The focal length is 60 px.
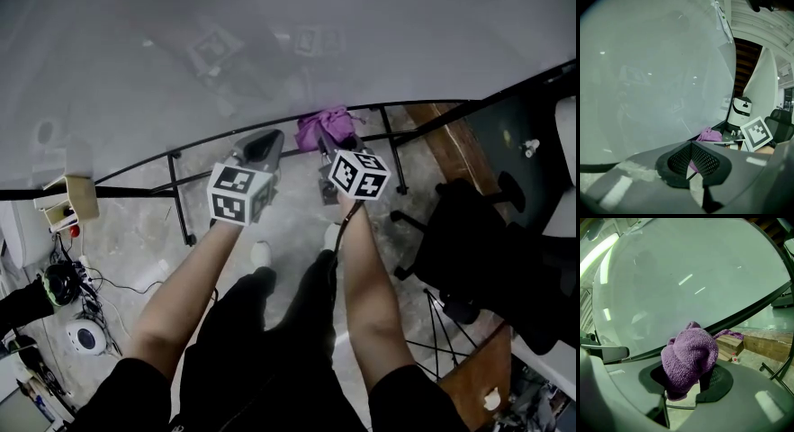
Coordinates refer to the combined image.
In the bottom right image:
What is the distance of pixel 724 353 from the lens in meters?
0.873

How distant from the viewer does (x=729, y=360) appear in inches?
28.05

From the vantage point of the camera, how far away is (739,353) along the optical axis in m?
0.774

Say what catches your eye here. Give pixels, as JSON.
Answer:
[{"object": "bunched purple cloth", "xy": [689, 357]}]

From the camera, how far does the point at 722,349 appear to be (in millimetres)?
967

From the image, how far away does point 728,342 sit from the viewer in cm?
91.5

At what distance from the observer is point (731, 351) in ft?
2.723
